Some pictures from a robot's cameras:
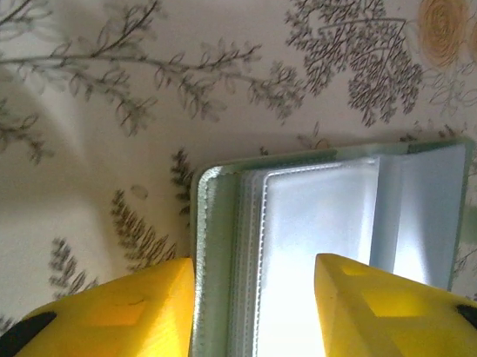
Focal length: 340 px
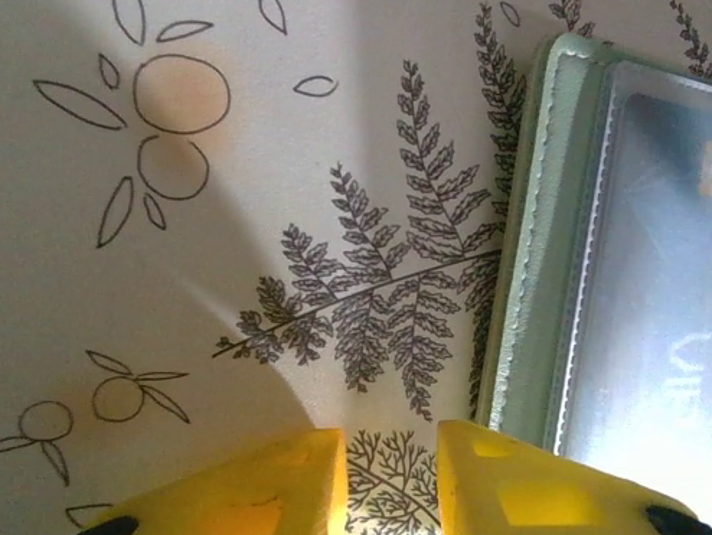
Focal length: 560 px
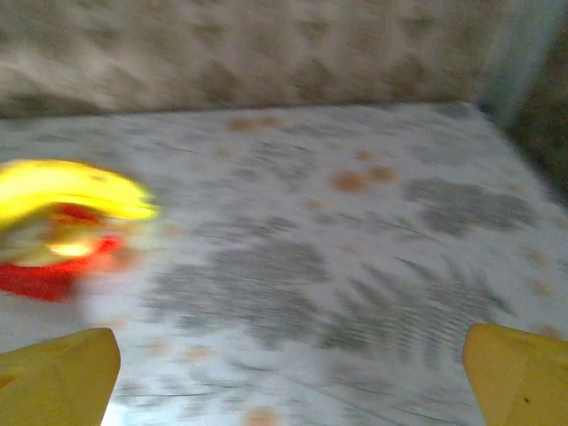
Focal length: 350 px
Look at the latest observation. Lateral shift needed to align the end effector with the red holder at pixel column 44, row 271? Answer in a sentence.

The side-to-side move that centers the gripper on the red holder at pixel column 44, row 271 is 18.4 cm left.

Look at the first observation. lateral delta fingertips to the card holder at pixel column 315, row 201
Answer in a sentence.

Compared with the fingertips, the card holder at pixel column 315, row 201 sits off to the side by 2.1 cm right.

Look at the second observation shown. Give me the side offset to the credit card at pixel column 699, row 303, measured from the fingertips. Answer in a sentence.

Measured sideways from the fingers, the position of the credit card at pixel column 699, row 303 is 6.4 cm right.

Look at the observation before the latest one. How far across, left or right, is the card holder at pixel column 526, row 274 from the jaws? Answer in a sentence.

To line the gripper up with the card holder at pixel column 526, row 274, it needs to move 2.4 cm right.

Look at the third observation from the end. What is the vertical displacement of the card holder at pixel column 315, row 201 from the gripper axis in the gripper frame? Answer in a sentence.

In the end effector's frame, the card holder at pixel column 315, row 201's up/down displacement from the approach line is 0.4 cm up.

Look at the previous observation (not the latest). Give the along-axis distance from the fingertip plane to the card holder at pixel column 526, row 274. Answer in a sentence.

The fingertips would draw even with the card holder at pixel column 526, row 274 after a forward move of 1.8 cm.

